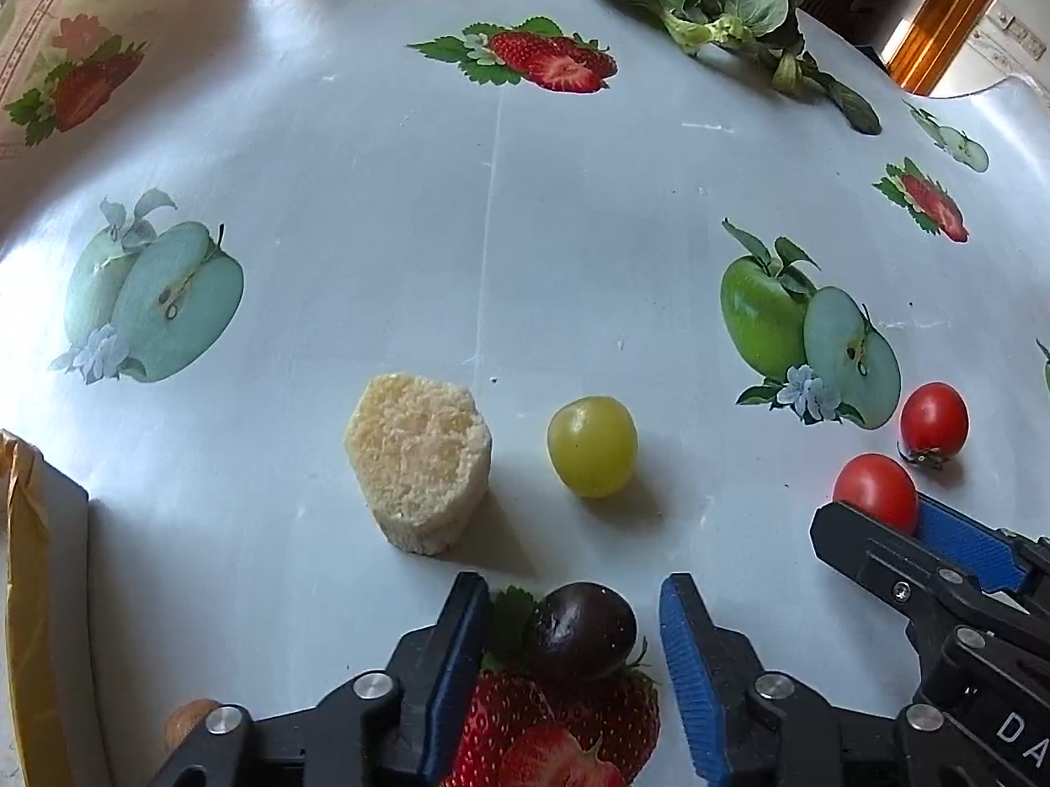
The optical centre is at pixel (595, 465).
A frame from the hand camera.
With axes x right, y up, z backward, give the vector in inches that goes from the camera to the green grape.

[0.2, 0.2, -5.1]

